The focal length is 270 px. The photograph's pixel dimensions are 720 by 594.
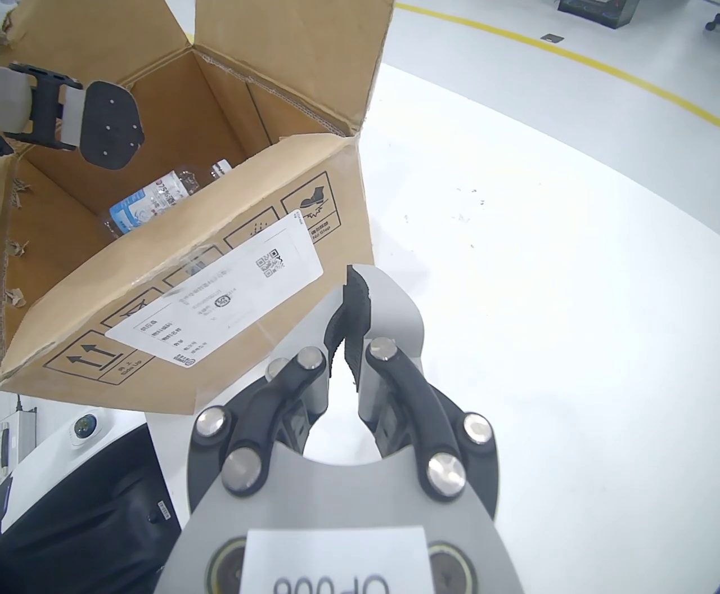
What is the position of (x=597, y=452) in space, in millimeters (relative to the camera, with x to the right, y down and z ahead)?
(192, 129, 193)

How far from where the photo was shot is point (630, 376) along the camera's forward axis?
21.1 cm

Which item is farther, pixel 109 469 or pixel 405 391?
pixel 109 469

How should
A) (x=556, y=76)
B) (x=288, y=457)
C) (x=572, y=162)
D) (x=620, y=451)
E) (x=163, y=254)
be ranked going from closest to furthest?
(x=288, y=457) → (x=163, y=254) → (x=620, y=451) → (x=572, y=162) → (x=556, y=76)

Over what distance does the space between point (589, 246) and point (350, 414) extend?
29.6 cm

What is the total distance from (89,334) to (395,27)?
106.60 inches

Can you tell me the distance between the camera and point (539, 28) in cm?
164.8

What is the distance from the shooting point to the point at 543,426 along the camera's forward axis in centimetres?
20.8

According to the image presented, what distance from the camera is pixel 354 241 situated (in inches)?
8.67

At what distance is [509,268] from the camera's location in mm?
274

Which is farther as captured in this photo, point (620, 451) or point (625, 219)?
point (625, 219)

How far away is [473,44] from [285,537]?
2.41m

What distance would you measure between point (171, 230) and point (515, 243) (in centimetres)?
31.0

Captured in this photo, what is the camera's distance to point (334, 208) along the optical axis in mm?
183

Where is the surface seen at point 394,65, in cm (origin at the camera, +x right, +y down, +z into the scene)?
(27.1, -141.2, 164.8)

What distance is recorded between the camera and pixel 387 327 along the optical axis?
0.282 ft

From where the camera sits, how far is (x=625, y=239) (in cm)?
26.3

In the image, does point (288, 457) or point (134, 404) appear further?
point (134, 404)

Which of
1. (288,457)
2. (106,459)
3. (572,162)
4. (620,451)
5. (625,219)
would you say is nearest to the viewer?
(288,457)

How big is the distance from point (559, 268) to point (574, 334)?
6.9cm

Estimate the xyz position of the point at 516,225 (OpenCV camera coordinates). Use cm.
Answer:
(18.3, -6.9, 29.4)

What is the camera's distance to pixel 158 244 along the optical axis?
14.7 centimetres

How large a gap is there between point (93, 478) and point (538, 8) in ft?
11.16
